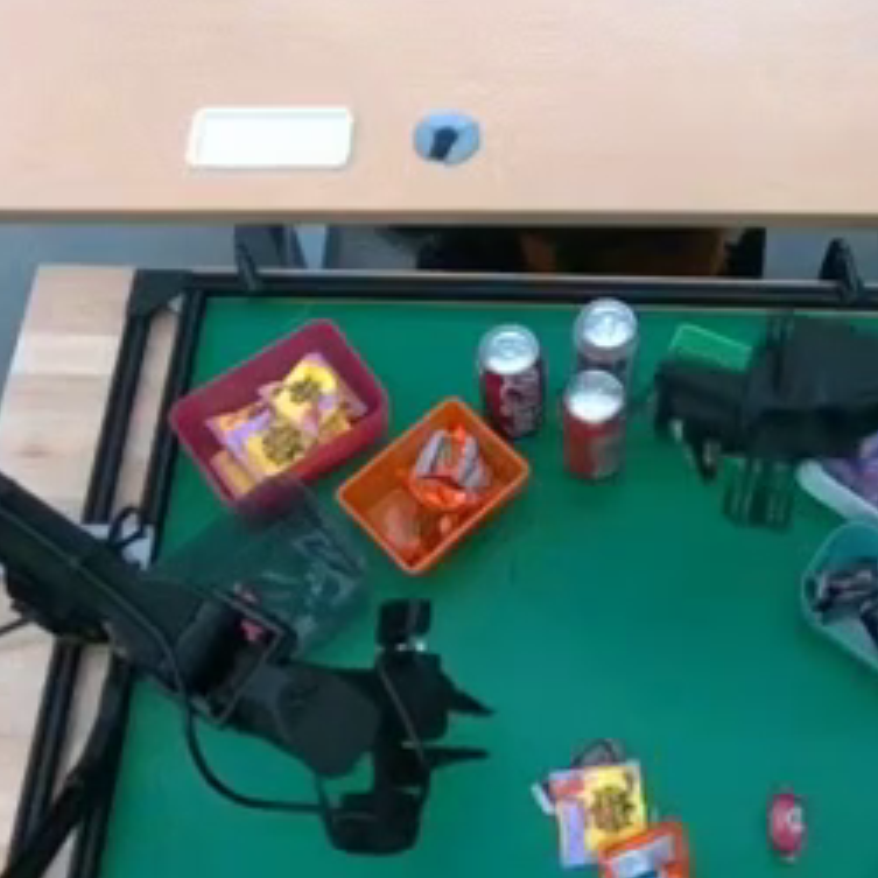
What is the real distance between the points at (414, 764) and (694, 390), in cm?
33.9
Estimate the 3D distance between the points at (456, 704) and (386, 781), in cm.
8.2
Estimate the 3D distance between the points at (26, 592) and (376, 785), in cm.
33.2
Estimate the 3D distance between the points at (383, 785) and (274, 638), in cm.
14.8
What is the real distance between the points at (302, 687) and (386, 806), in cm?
14.3
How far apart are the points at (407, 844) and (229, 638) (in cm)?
19.4
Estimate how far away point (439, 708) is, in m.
0.772
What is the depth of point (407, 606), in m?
0.841
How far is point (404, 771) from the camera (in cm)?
80.2
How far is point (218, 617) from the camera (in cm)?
73.3
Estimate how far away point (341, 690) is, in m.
0.704
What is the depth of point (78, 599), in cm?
70.2
